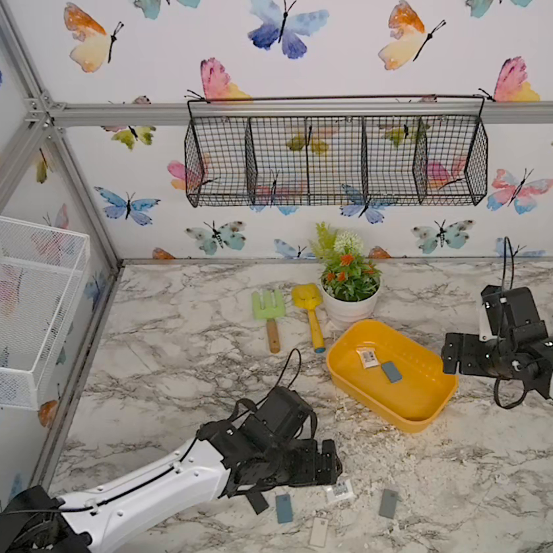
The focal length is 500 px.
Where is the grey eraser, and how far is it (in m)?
(387, 508), 0.861 m
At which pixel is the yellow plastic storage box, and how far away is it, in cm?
(427, 383), 100.2 cm
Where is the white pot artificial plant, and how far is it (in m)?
(350, 296), 1.014 m
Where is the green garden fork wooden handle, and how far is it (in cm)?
(269, 307), 114.6 cm
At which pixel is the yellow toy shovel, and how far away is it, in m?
(309, 296), 1.135 m
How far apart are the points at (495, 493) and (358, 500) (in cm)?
24.2
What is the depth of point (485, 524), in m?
0.844
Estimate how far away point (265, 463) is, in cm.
63.1
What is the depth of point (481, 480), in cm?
89.1
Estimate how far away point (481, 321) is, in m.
1.126
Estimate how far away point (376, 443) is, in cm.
93.6
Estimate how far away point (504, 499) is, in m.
0.871
